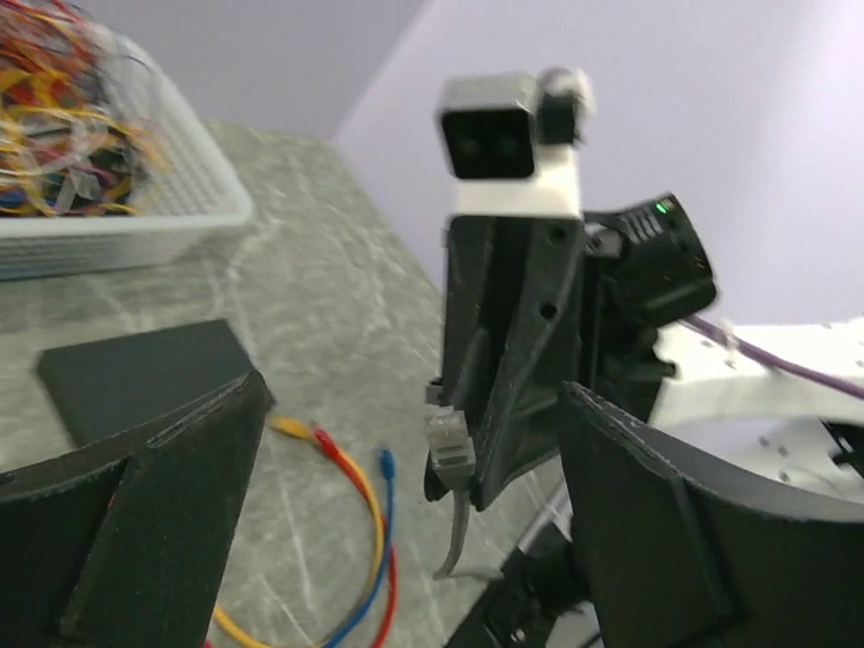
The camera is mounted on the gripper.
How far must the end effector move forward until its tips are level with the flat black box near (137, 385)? 139 mm.
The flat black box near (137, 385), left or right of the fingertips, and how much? Left: 223 mm.
